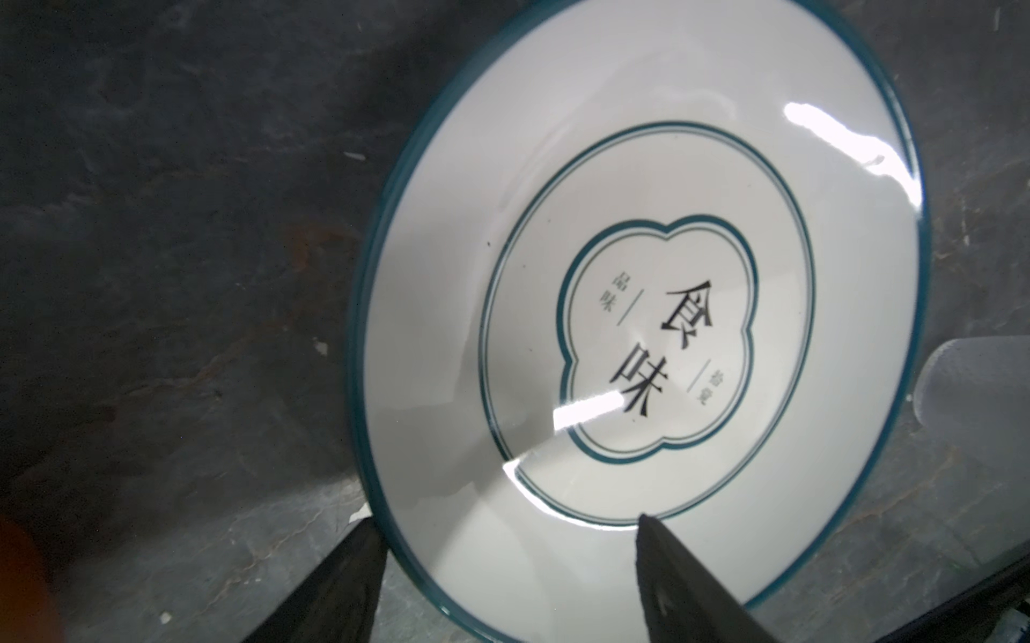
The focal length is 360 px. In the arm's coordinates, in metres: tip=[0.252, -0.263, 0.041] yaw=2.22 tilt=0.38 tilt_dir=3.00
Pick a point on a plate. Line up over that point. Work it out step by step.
Plate: at (641, 284)
Going straight down, the gripper lands at: (490, 490)
Offset right in the image ≈ 0.053 m
Offset up in the image ≈ 0.058 m
Image right, in the arm's axes = (cos(yaw), sin(yaw)) = (cos(2.22), sin(2.22)) = (-0.605, 0.797)
Image up, in the arm's axes = (-sin(yaw), cos(yaw)) = (-0.797, -0.605)
Move = offset right × image right + offset up × image up = 0.053 × (-0.605, 0.797) + 0.058 × (-0.797, -0.605) = (-0.078, 0.007) m
New position = tip + move = (0.252, -0.263) + (-0.078, 0.007) = (0.174, -0.256) m
Length of the move = √((-0.078)² + 0.007²) = 0.078 m
Already lined up (within 0.02 m)? 0.078 ≥ 0.02, so no
